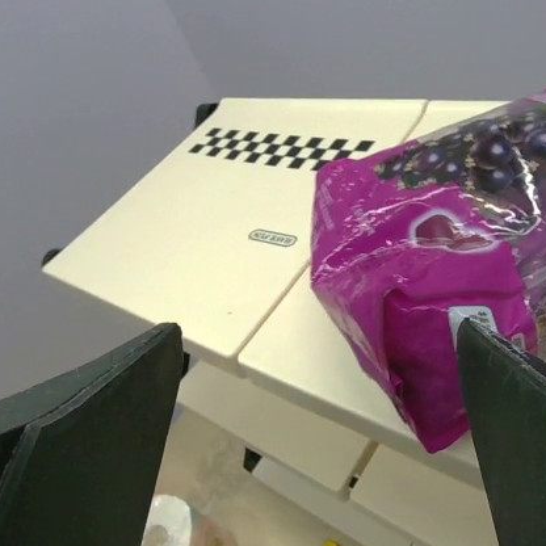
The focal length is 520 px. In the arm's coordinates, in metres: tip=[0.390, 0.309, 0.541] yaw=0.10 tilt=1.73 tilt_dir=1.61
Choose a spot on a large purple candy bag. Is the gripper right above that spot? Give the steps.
Large purple candy bag: pixel (511, 219)
Going straight down, the gripper lands at: (394, 473)
Gap right in the picture ≈ 0.064 m
Gap up in the picture ≈ 0.040 m
Picture right, in the arm's axes = (cos(yaw), sin(yaw)) = (cos(0.10), sin(0.10)) = (0.995, 0.100)
Picture up, in the arm's axes = (-sin(yaw), cos(yaw)) = (-0.100, 0.995)
Move = gap right × picture right + gap up × picture up = 0.064 × (0.995, 0.100) + 0.040 × (-0.100, 0.995) = (0.060, 0.046) m
Goal = tip + move = (0.390, 0.309) + (0.060, 0.046) = (0.450, 0.355) m
Length of the move = √(0.060² + 0.046²) = 0.076 m
Lined up (within 0.02 m)? 0.076 ≥ 0.02, so no
